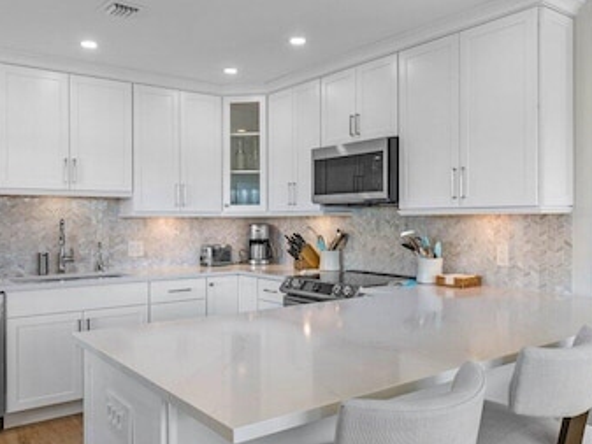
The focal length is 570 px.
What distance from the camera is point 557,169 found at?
2.85 m

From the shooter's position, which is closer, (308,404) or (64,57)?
(308,404)

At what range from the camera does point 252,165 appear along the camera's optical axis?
475 centimetres

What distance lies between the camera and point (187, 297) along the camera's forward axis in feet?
13.7

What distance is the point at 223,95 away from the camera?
4.74 meters

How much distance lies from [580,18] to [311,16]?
1.39 meters

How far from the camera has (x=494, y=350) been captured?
1.70 m

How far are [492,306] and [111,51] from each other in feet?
9.36

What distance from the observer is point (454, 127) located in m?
3.16

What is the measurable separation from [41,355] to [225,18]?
2.35 m

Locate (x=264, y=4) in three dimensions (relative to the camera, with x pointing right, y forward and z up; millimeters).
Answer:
(-160, 2935, 1117)

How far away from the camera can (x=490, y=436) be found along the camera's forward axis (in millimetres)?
1641

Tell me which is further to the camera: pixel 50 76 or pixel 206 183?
pixel 206 183

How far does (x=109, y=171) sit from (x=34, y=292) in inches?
41.9

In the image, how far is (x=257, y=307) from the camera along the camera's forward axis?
13.9ft

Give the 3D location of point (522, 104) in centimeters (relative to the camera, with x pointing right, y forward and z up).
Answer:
(114, 284, 59)

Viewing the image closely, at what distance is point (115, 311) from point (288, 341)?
92.2 inches

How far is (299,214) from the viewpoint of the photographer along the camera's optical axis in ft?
14.9

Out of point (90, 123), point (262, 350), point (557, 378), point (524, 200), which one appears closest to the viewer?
point (557, 378)

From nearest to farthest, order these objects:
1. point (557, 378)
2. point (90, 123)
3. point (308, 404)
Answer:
1. point (308, 404)
2. point (557, 378)
3. point (90, 123)

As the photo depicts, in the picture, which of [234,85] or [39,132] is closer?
[39,132]

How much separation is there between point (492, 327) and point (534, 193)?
101 centimetres

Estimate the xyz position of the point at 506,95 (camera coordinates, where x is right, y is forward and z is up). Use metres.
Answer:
(1.09, 2.91, 0.65)
